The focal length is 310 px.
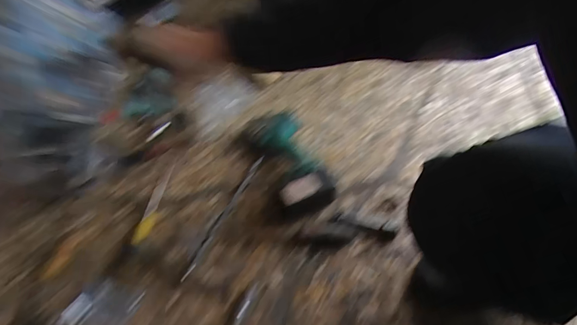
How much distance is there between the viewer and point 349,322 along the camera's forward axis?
53.8 cm

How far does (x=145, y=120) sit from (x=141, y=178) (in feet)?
0.511

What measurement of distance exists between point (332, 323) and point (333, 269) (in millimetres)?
91

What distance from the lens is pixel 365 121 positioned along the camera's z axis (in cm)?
79.0

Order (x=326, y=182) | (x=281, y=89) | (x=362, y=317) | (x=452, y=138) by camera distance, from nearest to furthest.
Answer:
(x=362, y=317) < (x=326, y=182) < (x=452, y=138) < (x=281, y=89)

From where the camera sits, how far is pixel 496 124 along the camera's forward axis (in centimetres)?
77.3

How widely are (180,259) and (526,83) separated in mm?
966

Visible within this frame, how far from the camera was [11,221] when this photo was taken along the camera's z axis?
0.671 metres

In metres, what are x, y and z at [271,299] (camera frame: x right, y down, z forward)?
(-0.030, 0.242, 0.556)

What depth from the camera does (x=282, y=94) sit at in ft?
2.759

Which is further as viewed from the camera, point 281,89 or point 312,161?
point 281,89

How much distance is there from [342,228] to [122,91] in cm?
67.0

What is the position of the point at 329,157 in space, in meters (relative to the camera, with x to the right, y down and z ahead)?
(0.095, -0.012, 0.728)

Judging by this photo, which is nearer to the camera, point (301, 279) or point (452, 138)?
point (301, 279)

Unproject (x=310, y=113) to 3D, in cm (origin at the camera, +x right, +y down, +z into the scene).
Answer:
(5.7, -12.6, 81.5)

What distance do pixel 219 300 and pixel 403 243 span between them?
1.185 feet

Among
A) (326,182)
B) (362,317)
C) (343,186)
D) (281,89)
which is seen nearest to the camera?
(362,317)

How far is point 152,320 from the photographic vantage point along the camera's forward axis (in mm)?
545

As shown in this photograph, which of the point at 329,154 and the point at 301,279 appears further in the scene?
the point at 329,154

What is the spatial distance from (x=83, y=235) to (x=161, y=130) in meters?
0.281

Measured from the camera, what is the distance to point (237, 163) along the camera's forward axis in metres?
0.727

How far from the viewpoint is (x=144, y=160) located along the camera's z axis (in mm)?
765

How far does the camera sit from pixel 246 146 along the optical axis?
0.737 meters
